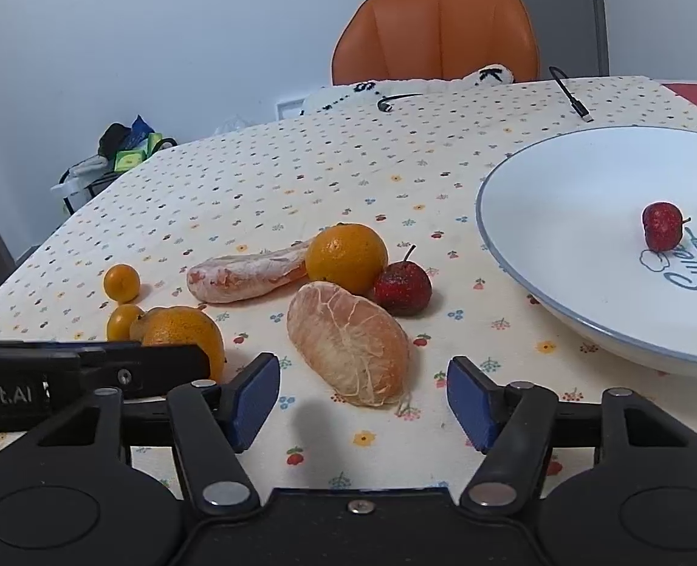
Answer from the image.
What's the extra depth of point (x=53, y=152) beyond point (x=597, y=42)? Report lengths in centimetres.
55.7 cm

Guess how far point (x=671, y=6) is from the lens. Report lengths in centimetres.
88.1 cm

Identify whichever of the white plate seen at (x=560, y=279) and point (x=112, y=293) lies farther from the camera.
point (x=112, y=293)

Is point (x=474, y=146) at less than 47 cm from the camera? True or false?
true

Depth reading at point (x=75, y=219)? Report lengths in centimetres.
46.3 cm

